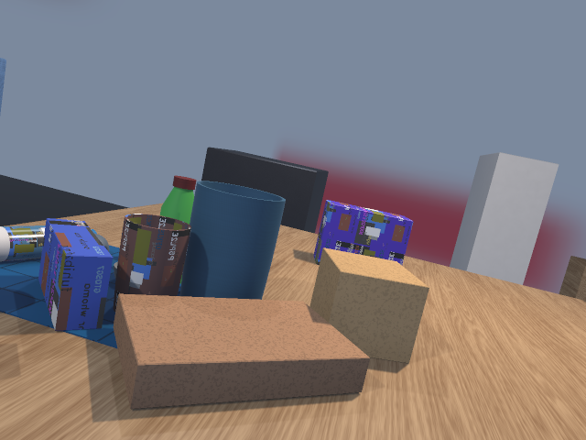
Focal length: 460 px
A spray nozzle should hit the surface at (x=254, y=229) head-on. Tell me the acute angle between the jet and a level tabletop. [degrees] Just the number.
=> 1
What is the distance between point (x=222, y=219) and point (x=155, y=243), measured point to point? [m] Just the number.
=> 0.081
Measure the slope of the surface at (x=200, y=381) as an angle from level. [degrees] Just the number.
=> 90
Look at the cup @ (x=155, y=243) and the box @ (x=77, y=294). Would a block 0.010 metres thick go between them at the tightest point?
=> yep
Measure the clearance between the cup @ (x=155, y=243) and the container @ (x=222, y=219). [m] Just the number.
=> 0.011
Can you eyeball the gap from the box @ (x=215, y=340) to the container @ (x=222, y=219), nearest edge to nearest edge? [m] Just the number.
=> 0.021
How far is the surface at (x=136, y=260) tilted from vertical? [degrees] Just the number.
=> 1
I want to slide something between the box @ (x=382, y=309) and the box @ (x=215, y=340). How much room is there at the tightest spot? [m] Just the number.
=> 0.006
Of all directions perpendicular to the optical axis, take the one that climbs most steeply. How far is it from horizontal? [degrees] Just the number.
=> 81
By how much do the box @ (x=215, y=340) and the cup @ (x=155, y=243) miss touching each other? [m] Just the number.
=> 0.013
